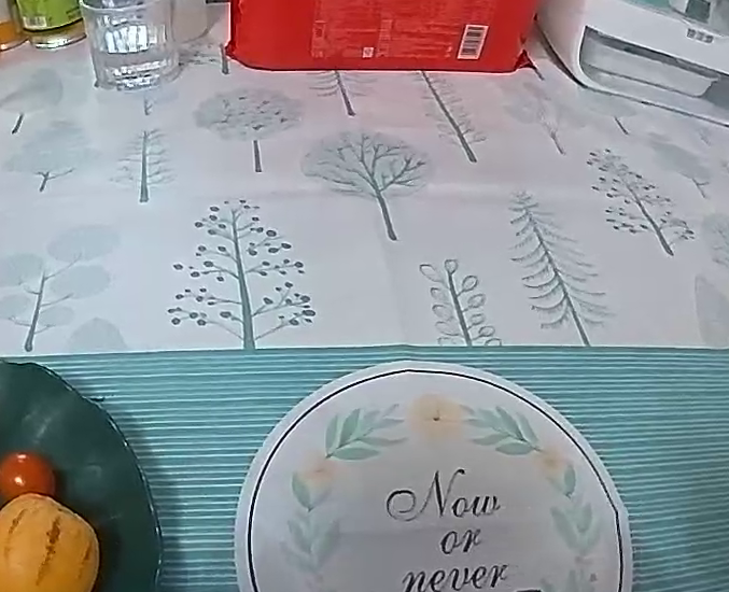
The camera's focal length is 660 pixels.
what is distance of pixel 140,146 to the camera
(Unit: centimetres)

It's 48.2 cm away.

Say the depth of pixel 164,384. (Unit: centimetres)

Approximately 33.9 cm.

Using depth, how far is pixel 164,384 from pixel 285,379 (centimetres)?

It comes to 6.6 cm.

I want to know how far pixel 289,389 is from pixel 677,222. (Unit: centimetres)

36.6 cm or so.

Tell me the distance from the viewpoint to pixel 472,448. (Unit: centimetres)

The depth is 34.0 cm.

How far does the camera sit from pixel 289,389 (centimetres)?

It's about 34.8 cm away.

